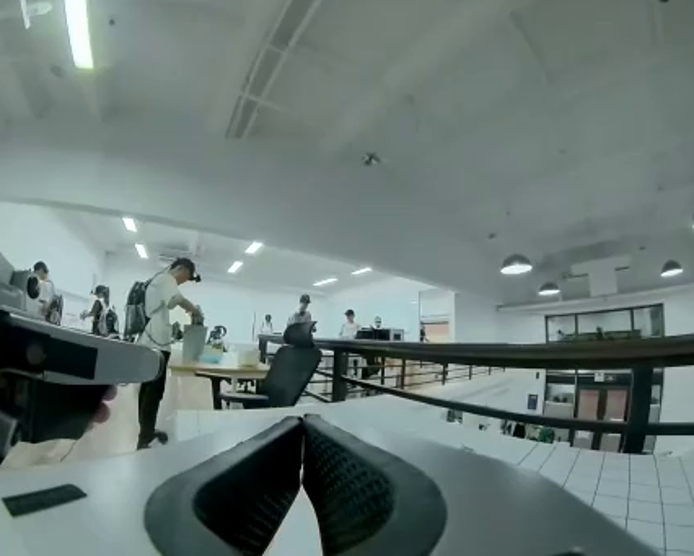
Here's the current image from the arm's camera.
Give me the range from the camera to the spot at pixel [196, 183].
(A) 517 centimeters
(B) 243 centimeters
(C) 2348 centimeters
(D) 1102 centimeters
(B) 243 centimeters
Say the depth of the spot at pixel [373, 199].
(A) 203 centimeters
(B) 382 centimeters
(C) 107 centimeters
(B) 382 centimeters
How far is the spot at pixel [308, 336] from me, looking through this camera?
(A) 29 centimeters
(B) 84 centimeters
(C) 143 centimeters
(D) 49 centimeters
(C) 143 centimeters
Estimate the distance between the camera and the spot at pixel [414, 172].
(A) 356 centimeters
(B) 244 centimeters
(A) 356 centimeters
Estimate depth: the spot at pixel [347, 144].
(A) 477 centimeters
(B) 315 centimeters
(B) 315 centimeters
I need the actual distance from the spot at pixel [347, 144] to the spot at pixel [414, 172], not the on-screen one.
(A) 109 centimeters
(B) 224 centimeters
(A) 109 centimeters
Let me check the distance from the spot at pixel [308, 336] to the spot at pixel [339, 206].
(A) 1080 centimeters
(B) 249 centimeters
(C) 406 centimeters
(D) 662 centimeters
(B) 249 centimeters
